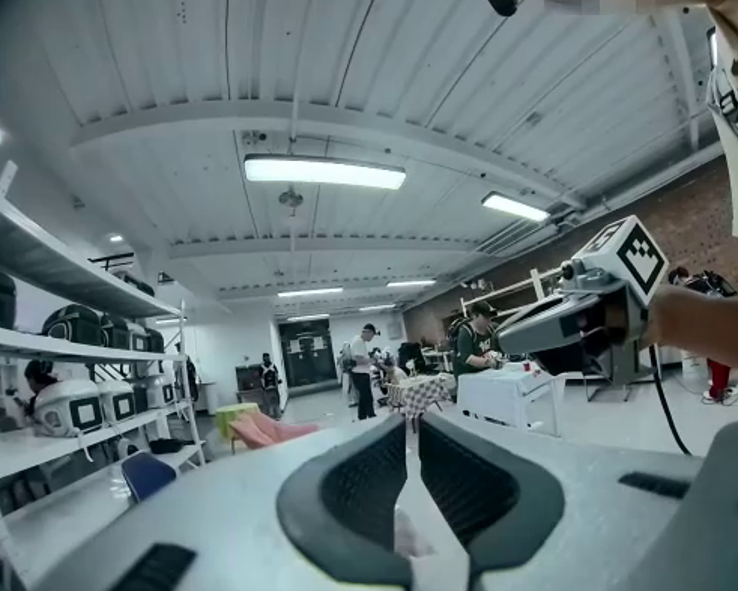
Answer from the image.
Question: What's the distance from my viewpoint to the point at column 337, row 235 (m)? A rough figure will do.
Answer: 3.34

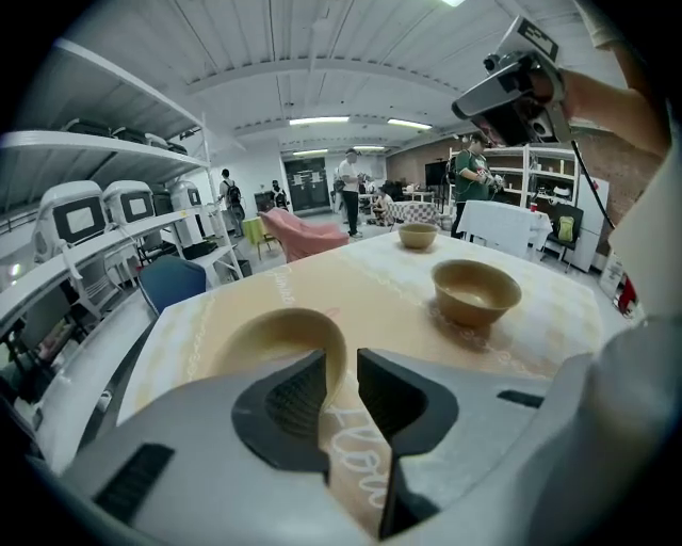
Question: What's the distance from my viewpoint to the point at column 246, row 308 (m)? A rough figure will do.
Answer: 0.25

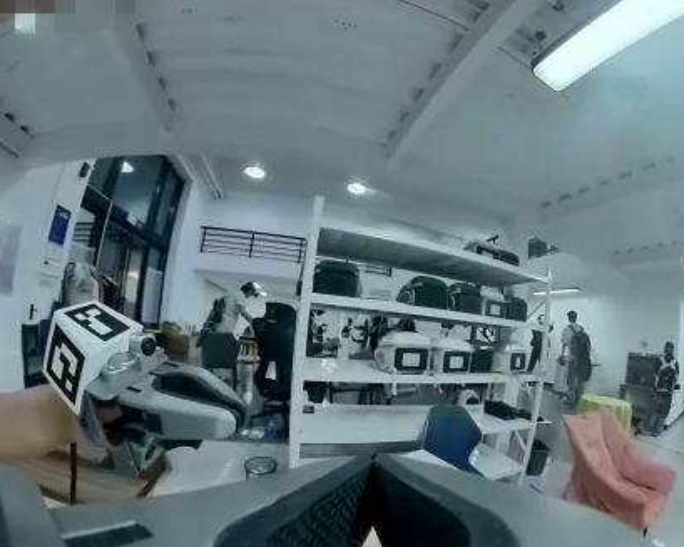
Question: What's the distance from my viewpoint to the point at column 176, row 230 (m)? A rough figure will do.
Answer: 6.41

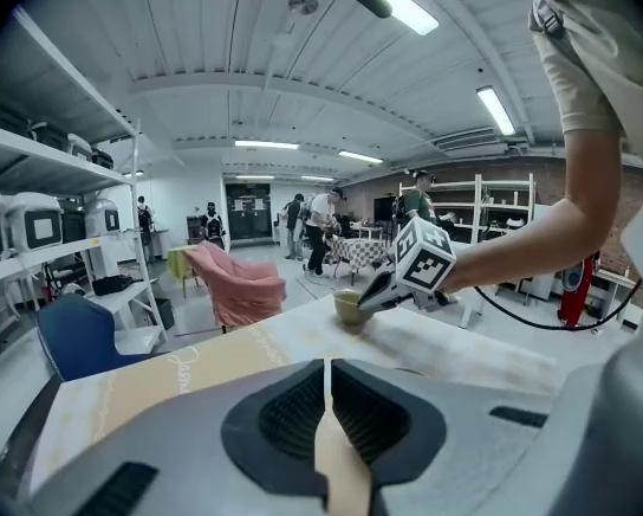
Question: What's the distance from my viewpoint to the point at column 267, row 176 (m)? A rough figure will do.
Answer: 5.33

